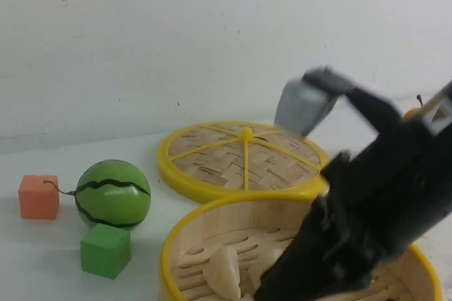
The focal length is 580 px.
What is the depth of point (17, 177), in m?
0.678
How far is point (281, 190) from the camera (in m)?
0.637
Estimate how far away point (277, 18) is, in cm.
77.8
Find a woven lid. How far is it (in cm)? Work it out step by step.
Location: (214, 151)
Edges: (159, 166), (325, 152)
Apparent span = √((325 - 159)² + (166 - 152)²) = 167 px
Actual span ≈ 20.8 cm
Distance = focal length · actual span / apparent span = 580 · 20.8 / 167 = 72.2 cm
